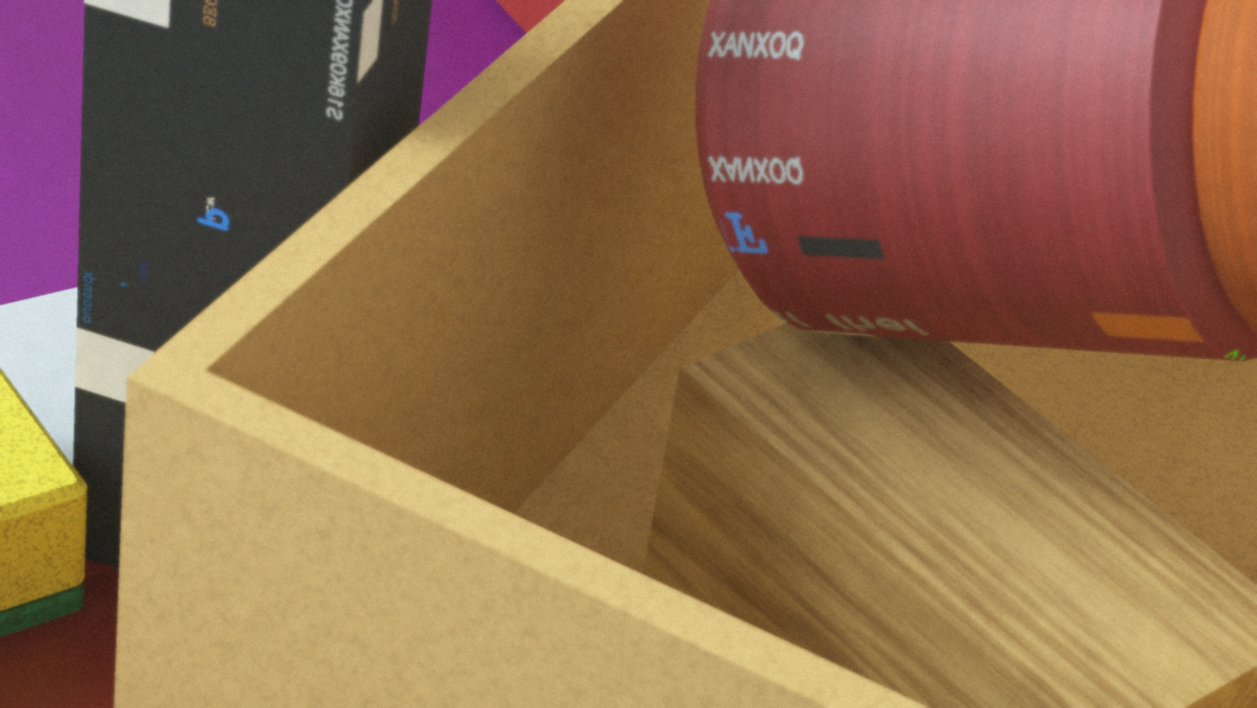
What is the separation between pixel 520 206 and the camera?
0.56 m

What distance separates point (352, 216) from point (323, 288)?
0.01 meters

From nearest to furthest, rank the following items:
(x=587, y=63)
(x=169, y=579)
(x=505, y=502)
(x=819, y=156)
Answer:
(x=169, y=579) < (x=819, y=156) < (x=587, y=63) < (x=505, y=502)

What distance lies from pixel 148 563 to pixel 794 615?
130 millimetres

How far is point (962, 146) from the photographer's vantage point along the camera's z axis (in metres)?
0.50

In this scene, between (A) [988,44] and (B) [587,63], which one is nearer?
(A) [988,44]

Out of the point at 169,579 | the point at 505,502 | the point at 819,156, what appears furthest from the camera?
the point at 505,502

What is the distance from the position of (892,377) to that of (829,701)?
14.5cm

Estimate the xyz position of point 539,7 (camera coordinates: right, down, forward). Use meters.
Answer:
(-0.069, -0.267, 2.363)

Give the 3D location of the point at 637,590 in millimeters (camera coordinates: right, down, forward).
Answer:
(1, 34, 444)

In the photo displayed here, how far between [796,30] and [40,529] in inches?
6.80

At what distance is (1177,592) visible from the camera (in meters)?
0.53

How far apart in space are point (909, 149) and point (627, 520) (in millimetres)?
148

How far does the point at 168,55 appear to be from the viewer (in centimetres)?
52.8

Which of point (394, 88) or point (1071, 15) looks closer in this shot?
point (1071, 15)

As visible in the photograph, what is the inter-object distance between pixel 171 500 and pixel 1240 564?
265mm

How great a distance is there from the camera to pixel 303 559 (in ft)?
1.53

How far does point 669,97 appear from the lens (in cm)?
61.4

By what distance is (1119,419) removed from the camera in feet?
2.23

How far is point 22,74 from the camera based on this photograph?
2.26 meters

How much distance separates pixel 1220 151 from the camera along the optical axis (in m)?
0.48

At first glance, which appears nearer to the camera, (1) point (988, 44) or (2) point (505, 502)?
(1) point (988, 44)

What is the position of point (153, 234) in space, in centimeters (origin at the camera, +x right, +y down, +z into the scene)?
(-8.6, -2.2, 55.2)
